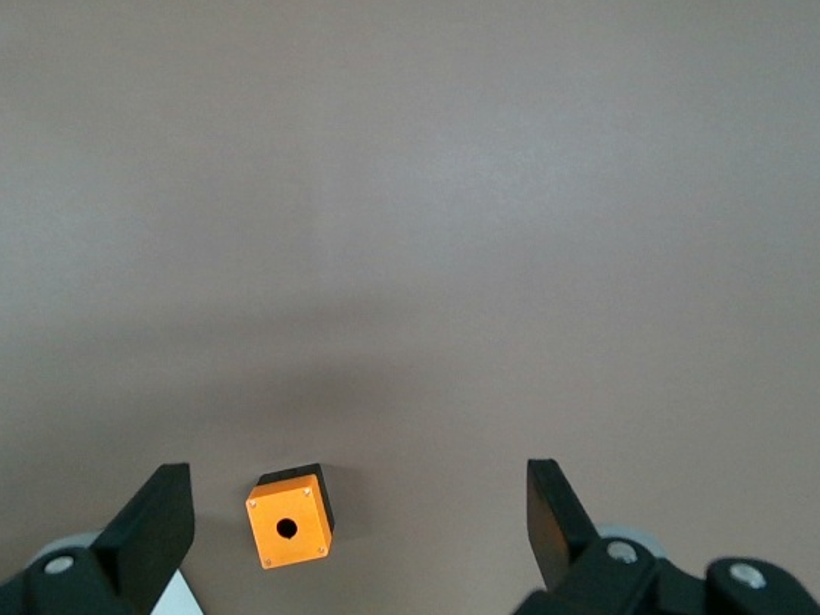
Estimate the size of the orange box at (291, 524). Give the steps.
Physical size ≈ 9.5 cm
Edges: (279, 472), (301, 561)
Apparent size = √((301 − 279)² + (561 − 472)²) = 92 px
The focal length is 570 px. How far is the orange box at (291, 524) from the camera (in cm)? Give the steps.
Distance = focal length × physical size / apparent size = 570 × 9.5 / 92 = 58.9 cm
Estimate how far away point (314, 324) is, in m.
0.644
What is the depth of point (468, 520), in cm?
65.5
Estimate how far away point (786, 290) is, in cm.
62.6
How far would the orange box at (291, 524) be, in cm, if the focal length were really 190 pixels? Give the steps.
Distance = focal length × physical size / apparent size = 190 × 9.5 / 92 = 19.6 cm
